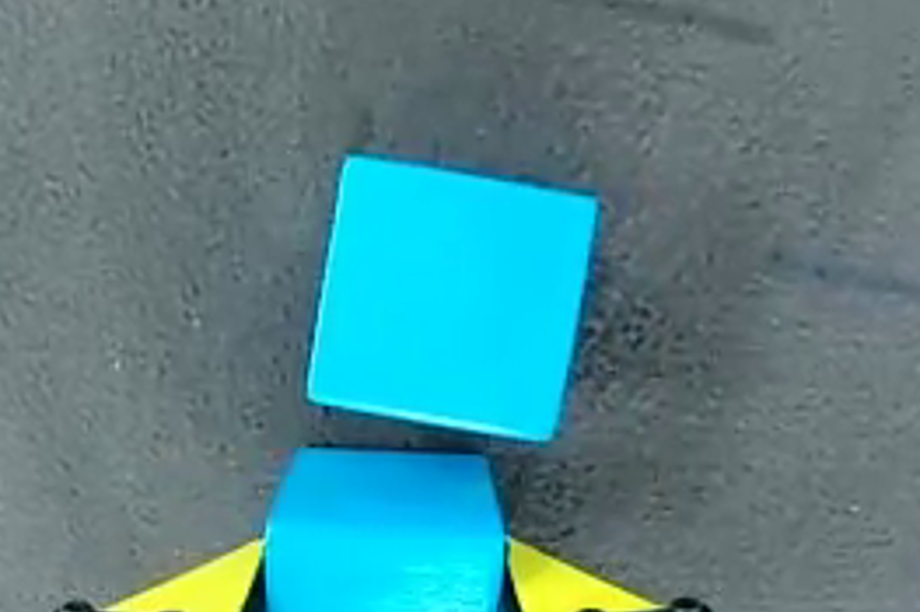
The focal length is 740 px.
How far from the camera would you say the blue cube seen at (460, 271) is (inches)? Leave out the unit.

3.3

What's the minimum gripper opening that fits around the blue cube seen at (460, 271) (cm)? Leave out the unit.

2.9

